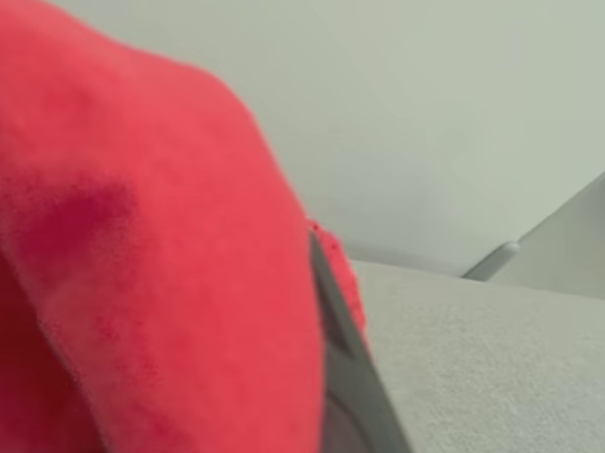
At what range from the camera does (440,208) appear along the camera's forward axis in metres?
1.034

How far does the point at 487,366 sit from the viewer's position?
501 mm

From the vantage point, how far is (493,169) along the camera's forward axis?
1003 millimetres

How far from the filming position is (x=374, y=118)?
2.654 ft

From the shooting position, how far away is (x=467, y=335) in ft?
1.685

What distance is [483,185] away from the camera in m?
1.024

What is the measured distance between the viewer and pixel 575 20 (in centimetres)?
81.8

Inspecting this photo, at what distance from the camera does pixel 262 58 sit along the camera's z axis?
67.2cm

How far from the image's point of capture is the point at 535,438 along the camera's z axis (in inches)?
18.68

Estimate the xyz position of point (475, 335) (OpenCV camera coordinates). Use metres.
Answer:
(0.114, 0.073, 0.524)
